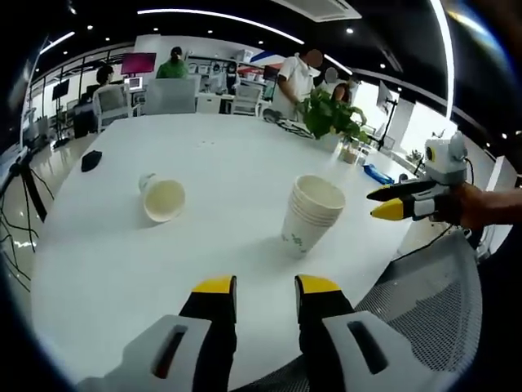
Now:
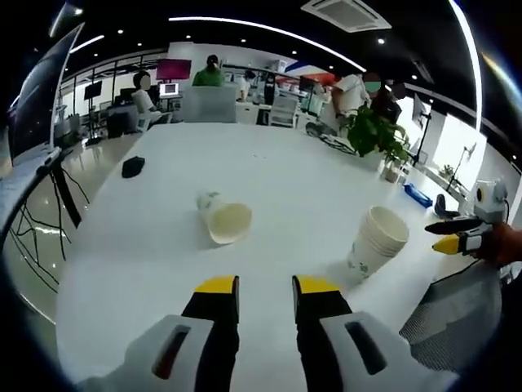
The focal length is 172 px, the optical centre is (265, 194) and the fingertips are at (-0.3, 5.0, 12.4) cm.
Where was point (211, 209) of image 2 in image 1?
[146, 188]
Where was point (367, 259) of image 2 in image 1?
[299, 230]
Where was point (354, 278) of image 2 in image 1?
[292, 252]
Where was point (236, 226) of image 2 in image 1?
[171, 204]
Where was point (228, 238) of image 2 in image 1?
[165, 215]
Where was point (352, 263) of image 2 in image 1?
[285, 236]
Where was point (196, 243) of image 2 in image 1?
[137, 223]
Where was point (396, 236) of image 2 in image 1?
[328, 203]
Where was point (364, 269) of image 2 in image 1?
[298, 242]
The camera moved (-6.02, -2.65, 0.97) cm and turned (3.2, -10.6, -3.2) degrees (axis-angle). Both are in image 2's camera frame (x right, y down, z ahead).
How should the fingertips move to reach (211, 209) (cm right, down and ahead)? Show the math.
Match in image 1: (146, 188)
Lens distortion: too large to triangulate
Depth ≈ 24.0 cm
Right of the camera ≈ -7.8 cm
Down from the camera ≈ 2.1 cm
From the fingertips = (right, down, depth) - fingertips = (-7.8, 2.1, 24.0) - (-0.3, 5.0, 12.4) = (-7.5, -2.9, 11.6) cm
If I closed now, would that point be between the fingertips? no
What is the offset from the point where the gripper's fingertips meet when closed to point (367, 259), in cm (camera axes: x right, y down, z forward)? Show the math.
Match in image 1: (299, 230)
Lens distortion: too large to triangulate
Depth ≈ 19.3 cm
Right of the camera ≈ 13.9 cm
Down from the camera ≈ 8.9 cm
From the fingertips = (right, down, depth) - fingertips = (13.9, 8.9, 19.3) - (-0.3, 5.0, 12.4) = (14.2, 3.9, 6.9) cm
If I closed now, would that point be between the fingertips? no
